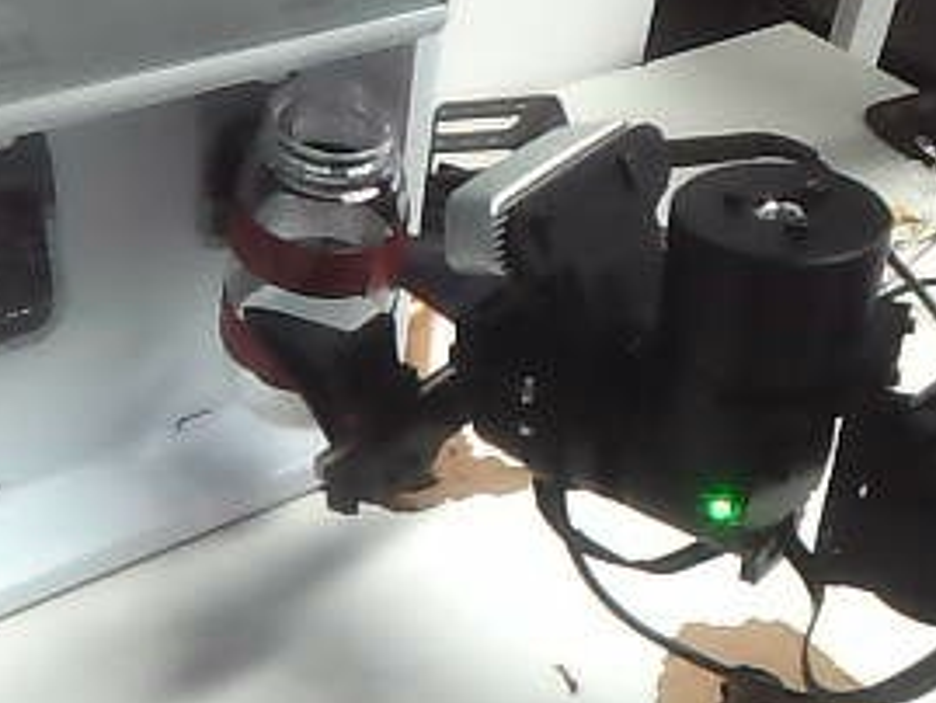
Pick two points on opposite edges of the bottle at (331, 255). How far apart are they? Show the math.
Real size ≈ 5.9 cm
Edges: (231, 249), (397, 259)
Apparent size = √((397 − 231)² + (259 − 249)²) = 166 px
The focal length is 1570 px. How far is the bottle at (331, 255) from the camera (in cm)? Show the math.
Depth = focal length × real size / apparent size = 1570 × 5.9 / 166 = 55.8 cm
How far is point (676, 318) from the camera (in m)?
0.43
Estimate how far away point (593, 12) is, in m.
0.99
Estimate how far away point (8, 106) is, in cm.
46.5
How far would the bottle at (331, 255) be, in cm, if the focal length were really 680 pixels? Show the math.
Depth = focal length × real size / apparent size = 680 × 5.9 / 166 = 24.2 cm
